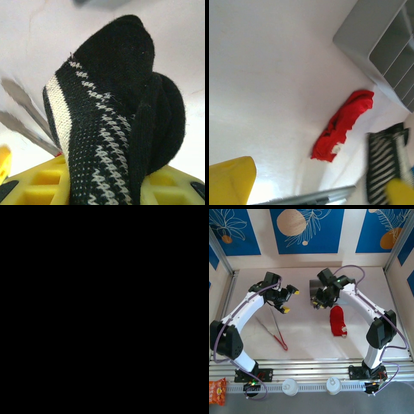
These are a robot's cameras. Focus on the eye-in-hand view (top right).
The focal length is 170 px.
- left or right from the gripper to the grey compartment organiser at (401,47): right
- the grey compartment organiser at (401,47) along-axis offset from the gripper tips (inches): 8.0
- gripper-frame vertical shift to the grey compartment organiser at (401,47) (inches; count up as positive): 1.4
